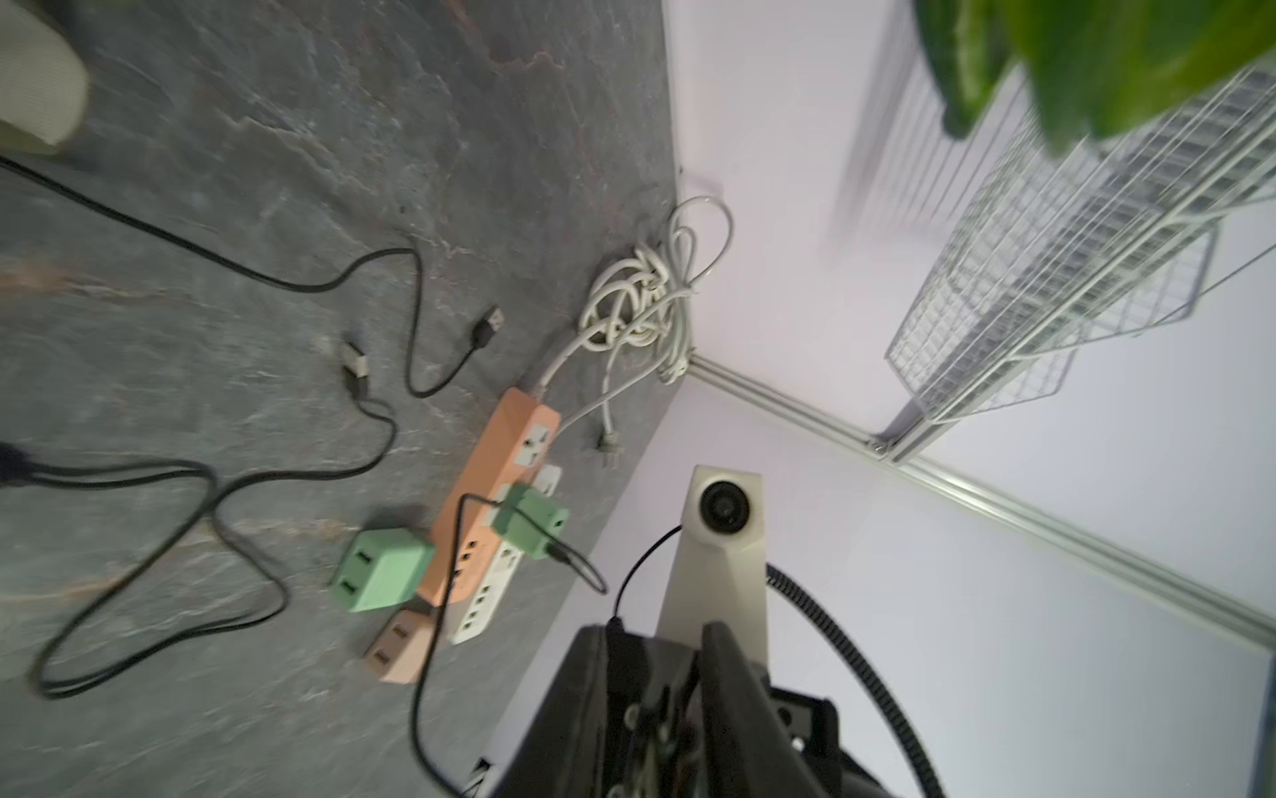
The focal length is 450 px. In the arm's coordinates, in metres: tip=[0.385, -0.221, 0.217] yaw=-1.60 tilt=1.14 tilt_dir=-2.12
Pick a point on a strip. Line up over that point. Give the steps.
Strip: pixel (496, 470)
Where the gripper would land: (126, 319)
Offset right in the image ≈ 0.073 m
Offset up in the image ≈ -0.201 m
Image right, in the arm's axes = (cos(yaw), sin(yaw)) = (cos(-1.60), sin(-1.60)) = (-0.029, -1.000)
Image up, in the arm's axes = (-sin(yaw), cos(yaw)) = (1.000, -0.029)
Move = offset right × image right + offset up × image up = 0.073 × (-0.029, -1.000) + (-0.201) × (1.000, -0.029) = (-0.203, -0.067) m
Target = tip + move = (0.385, -0.221) + (-0.203, -0.067) = (0.182, -0.288) m
Distance to move = √((-0.203)² + (-0.067)²) = 0.214 m
Already lined up (within 0.02 m)? 0.214 ≥ 0.02, so no
